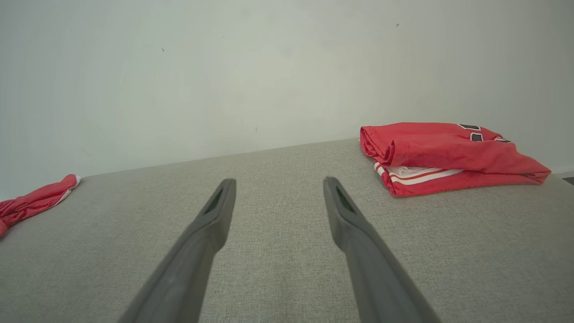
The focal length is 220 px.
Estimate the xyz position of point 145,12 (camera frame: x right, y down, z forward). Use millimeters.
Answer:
(-336, -395, 507)

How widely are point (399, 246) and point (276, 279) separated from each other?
12.6 cm

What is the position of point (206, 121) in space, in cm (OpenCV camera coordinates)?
(-22.9, -16.1, 62.5)

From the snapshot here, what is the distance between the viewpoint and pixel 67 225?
34.2 centimetres

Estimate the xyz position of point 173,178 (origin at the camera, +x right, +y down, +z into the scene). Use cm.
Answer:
(-21.7, 0.2, 42.1)

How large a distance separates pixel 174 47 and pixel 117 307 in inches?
22.52

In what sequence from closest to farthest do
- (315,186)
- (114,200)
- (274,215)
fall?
(274,215)
(315,186)
(114,200)

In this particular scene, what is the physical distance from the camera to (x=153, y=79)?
0.579 meters

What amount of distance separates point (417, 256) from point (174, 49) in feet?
2.160

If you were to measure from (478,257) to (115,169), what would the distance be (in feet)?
3.044

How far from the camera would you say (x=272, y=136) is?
2.076 feet

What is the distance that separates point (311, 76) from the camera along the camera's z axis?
0.549m

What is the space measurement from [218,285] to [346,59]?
545mm

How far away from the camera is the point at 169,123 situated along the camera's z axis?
0.635 meters

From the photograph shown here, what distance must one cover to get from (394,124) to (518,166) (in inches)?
7.26

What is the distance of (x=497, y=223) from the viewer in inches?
8.68

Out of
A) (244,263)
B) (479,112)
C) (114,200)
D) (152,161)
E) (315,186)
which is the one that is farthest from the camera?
(152,161)

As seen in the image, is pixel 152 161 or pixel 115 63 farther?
pixel 152 161

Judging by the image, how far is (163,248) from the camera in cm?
26.4

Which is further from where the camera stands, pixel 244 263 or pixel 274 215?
pixel 274 215

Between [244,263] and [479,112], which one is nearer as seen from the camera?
[244,263]

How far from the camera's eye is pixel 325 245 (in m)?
0.230

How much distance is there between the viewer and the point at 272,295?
0.647 ft
